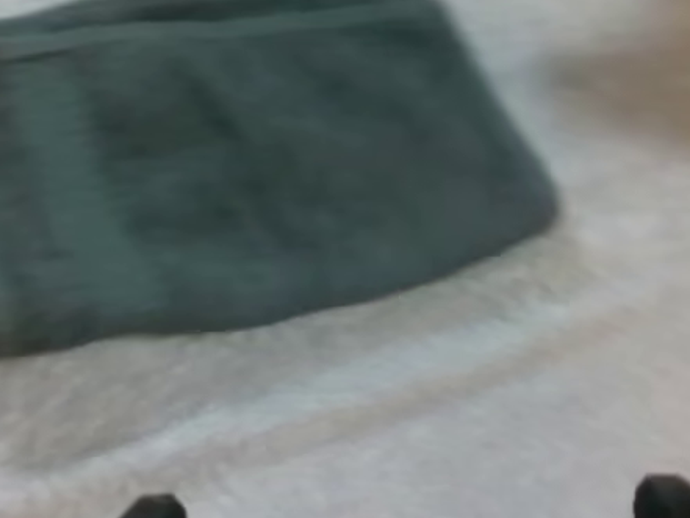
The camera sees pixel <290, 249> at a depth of thirty-nine centimetres.
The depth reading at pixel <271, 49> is forty centimetres.
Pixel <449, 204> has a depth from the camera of forty-three centimetres.
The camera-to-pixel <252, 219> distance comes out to thirty-eight centimetres.
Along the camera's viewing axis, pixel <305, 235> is thirty-nine centimetres out.
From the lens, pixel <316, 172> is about forty centimetres away.
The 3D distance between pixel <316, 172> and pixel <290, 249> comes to four centimetres.
